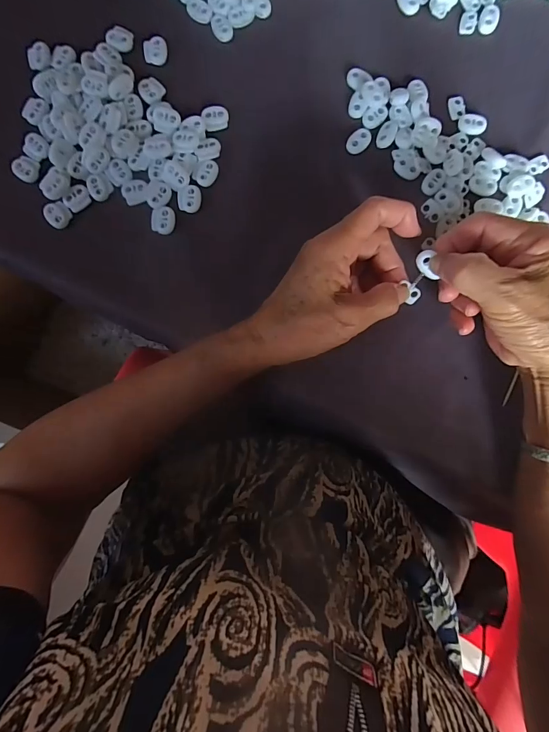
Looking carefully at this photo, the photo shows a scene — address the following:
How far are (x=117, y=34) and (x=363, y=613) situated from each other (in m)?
0.481

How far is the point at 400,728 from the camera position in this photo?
0.175 m

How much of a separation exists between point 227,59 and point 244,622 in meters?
0.410

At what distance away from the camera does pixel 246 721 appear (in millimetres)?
148

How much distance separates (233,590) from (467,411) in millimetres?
222

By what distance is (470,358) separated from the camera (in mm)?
299

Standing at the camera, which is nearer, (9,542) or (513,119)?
(9,542)

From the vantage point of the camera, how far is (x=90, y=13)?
712 mm

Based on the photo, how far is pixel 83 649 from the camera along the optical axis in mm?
179

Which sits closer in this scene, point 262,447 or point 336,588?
point 336,588

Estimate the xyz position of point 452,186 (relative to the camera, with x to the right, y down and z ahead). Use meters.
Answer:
(0.146, -0.147, 0.306)

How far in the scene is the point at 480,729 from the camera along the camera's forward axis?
193 mm

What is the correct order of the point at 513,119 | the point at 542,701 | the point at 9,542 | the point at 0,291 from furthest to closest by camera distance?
the point at 0,291 → the point at 513,119 → the point at 542,701 → the point at 9,542

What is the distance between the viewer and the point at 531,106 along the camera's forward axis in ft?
1.022

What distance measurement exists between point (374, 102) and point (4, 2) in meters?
0.697

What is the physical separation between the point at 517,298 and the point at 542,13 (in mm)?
290

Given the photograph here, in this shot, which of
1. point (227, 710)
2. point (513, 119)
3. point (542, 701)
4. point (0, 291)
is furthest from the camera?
point (0, 291)

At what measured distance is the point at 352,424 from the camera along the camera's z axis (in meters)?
0.337

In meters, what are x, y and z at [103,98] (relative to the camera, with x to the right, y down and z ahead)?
(-0.140, -0.219, 0.305)

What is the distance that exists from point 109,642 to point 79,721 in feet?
0.115

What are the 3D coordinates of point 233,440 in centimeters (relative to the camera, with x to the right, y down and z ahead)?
(-3.8, 6.9, 34.8)

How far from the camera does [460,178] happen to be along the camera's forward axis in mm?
305

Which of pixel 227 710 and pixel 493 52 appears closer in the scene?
pixel 227 710
